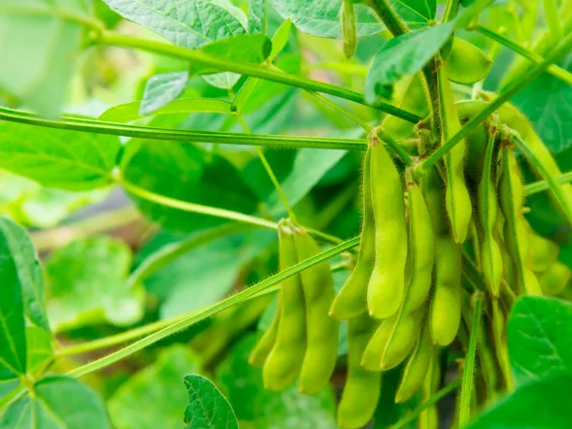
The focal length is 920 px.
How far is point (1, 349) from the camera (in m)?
0.305
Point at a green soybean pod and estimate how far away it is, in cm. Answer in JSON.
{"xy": [386, 235], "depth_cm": 27.8}
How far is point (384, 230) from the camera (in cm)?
27.9
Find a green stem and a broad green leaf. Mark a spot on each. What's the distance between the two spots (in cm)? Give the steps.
Green stem: at (251, 72), depth ≈ 25.9 cm
Broad green leaf: at (571, 345), depth ≈ 24.8 cm
Offset in the image plane ≈ 11.5 cm
Depth offset = 25.9 − 24.8 = 1.1 cm
Distance = √(offset in the image plane² + depth offset²) = √(11.5² + 1.1²) = 11.6 cm
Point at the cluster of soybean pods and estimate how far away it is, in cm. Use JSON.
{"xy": [416, 271], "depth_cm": 28.1}
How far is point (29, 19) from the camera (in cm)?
22.5
